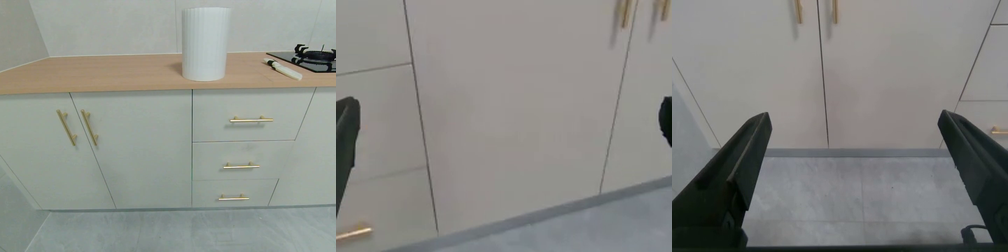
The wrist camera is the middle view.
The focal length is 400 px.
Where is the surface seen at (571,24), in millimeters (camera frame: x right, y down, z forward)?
(122, -188, 734)

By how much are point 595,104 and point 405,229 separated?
0.52 metres

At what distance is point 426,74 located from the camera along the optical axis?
0.69 metres

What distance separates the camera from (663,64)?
2.812 feet

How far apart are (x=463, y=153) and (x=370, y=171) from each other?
19.0 cm

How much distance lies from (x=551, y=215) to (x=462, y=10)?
2.042ft

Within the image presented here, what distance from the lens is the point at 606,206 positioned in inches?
42.44

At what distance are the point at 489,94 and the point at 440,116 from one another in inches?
4.02

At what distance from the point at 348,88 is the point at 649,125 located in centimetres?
69.1

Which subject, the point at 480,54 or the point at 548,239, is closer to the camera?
the point at 480,54

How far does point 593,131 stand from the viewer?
0.94 meters

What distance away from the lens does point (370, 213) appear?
2.766ft

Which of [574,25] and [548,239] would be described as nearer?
[574,25]

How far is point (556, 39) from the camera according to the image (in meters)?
0.75

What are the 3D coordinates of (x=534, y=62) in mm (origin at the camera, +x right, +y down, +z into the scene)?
(57, -120, 759)

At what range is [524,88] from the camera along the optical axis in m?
0.79

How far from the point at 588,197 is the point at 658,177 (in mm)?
215

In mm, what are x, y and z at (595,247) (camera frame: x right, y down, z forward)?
(223, 297, 996)

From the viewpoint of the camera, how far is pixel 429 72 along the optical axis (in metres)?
0.69

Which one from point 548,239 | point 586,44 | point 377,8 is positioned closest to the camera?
point 377,8

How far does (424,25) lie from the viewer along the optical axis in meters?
0.63

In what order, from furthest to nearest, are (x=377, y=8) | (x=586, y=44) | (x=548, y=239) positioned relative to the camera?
(x=548, y=239) → (x=586, y=44) → (x=377, y=8)

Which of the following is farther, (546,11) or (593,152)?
(593,152)
